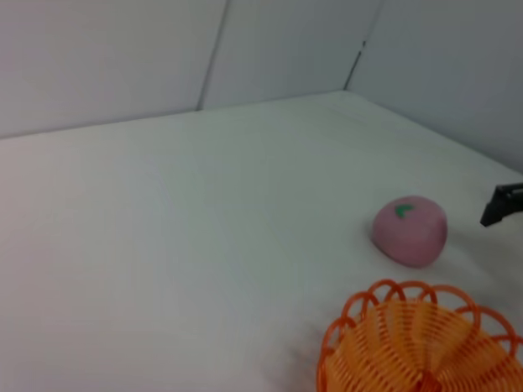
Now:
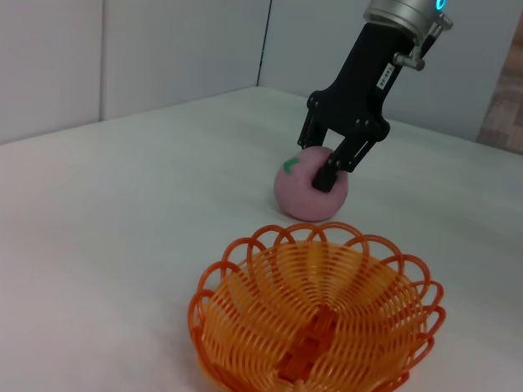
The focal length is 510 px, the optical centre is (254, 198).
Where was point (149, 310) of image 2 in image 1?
[256, 344]
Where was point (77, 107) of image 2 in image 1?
[182, 95]
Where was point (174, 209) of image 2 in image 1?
[272, 227]
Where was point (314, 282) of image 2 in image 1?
[417, 343]
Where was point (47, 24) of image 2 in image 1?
[174, 13]
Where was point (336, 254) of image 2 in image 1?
[443, 319]
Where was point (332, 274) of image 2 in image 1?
[437, 338]
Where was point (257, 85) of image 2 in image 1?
[345, 88]
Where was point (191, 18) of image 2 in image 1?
[303, 17]
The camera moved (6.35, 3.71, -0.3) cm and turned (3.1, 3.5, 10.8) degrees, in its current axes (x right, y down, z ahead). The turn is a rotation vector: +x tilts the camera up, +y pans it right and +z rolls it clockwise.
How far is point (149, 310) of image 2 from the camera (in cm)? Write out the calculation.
Same point in image 1: (256, 344)
Lens distortion: small
With the camera's turn undone = (256, 344) rotated by (-3.1, -3.5, -10.8) degrees = (255, 374)
Parallax in x = 255 - 149 = 106 px
Pixels from centre = 255 - 254 = 1 px
Depth = (focal length · move right - pixels from centre · move ahead) / parallax = (510 · 6.35 - 1 · (-0.3)) / 106 = (3238.5 - (-0.3)) / 106 = 3238.8 / 106 = 30.6 cm
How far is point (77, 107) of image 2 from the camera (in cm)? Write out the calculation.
Same point in image 1: (182, 95)
Lens distortion: small
With the camera's turn undone = (182, 95) rotated by (-3.1, -3.5, -10.8) degrees = (135, 140)
Parallax in x = 135 - 77 = 58 px
Pixels from centre = 135 - 254 = -119 px
Depth = (focal length · move right - pixels from centre · move ahead) / parallax = (510 · 6.35 - (-119) · (-0.3)) / 58 = (3238.5 - 35.7) / 58 = 3202.8 / 58 = 55.2 cm
